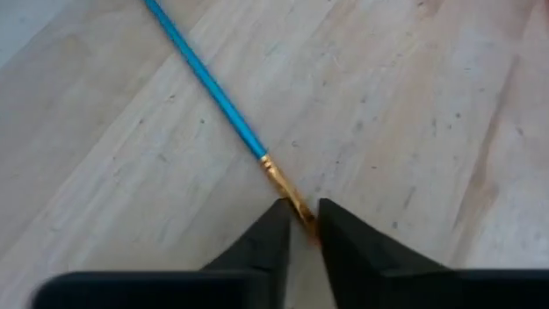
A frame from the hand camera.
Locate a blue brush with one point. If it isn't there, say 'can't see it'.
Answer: (214,94)
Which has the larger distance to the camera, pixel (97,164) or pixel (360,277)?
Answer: I think pixel (97,164).
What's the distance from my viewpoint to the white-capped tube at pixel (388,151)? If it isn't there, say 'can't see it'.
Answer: can't see it
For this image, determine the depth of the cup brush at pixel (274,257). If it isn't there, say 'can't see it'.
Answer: can't see it
